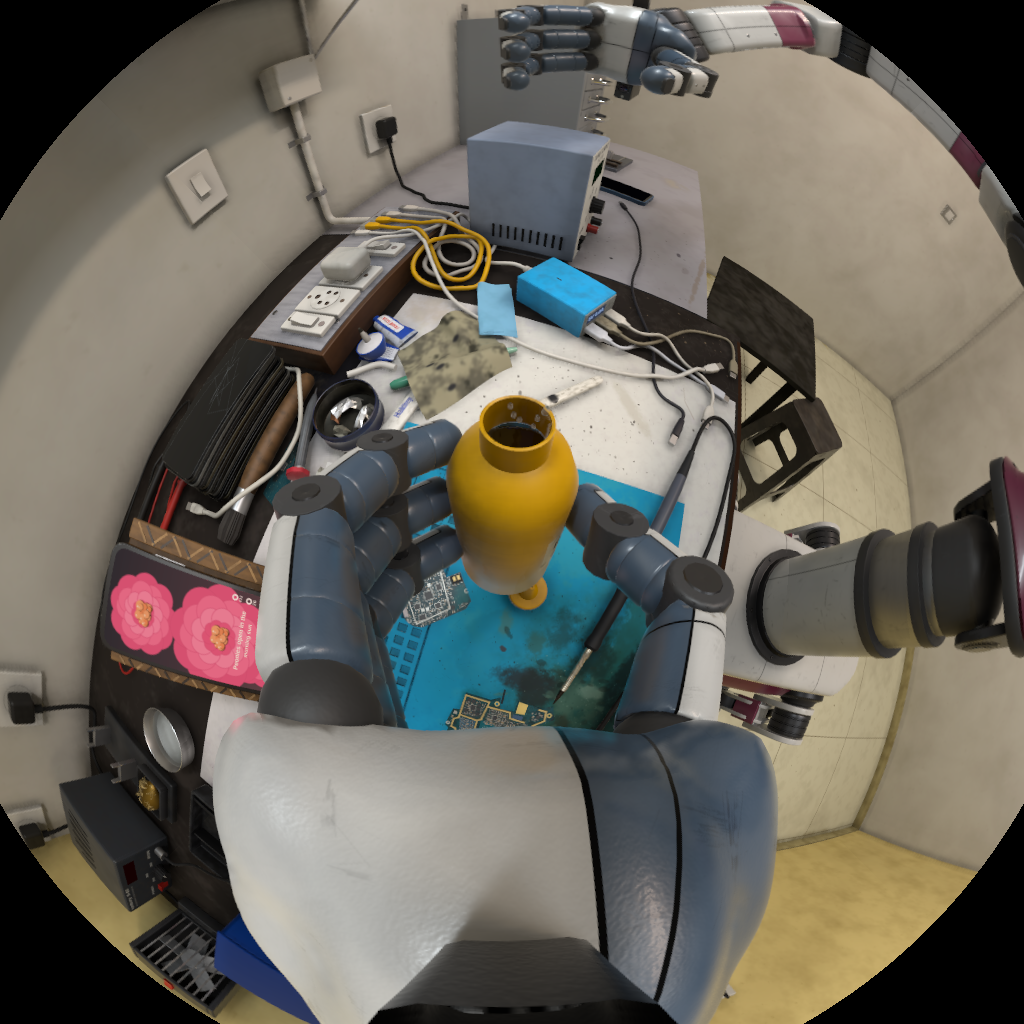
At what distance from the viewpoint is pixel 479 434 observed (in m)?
0.097

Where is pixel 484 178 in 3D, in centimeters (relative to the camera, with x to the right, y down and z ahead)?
(-3.1, -37.0, 27.0)

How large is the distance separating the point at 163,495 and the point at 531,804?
1.513ft

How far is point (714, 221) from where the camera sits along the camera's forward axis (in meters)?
1.193

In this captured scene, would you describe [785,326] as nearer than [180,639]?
No

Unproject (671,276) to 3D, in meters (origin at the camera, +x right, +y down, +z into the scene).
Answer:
(0.215, -0.318, 0.372)

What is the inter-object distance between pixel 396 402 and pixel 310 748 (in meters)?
0.306

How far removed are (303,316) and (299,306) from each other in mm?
30

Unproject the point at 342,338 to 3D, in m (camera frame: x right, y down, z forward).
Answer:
(-0.164, -0.167, 0.288)

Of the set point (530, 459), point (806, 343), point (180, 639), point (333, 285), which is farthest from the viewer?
point (806, 343)

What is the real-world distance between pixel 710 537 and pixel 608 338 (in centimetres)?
20.9

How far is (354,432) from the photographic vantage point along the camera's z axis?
257 millimetres

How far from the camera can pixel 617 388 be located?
0.309 metres

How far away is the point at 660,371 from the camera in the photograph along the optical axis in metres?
0.319

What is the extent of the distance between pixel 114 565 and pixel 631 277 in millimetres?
579

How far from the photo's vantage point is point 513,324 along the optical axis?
325 mm

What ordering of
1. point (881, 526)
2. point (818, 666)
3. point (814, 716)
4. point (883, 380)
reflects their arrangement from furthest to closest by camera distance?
point (883, 380) → point (881, 526) → point (814, 716) → point (818, 666)

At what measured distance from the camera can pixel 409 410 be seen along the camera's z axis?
0.940 feet

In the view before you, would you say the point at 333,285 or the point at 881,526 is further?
the point at 881,526

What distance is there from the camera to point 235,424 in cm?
24.0

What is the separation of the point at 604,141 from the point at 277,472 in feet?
1.660

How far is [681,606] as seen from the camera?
8.1 centimetres

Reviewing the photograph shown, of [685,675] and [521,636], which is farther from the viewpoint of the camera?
[521,636]
